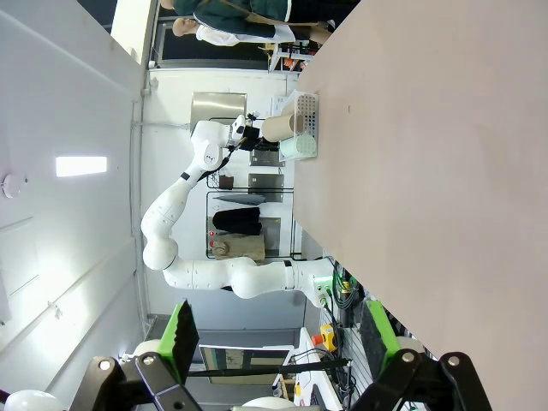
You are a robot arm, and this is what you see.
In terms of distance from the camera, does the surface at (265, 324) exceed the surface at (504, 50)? yes
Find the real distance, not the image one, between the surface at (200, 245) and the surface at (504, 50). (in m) 4.37
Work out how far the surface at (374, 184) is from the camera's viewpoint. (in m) 0.54
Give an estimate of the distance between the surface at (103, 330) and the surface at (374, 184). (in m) 3.26
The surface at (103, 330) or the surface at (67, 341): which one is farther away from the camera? surface at (103, 330)
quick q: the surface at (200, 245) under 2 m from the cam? no
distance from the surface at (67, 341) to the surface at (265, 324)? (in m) 2.96
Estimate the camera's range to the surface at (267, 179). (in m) 4.35
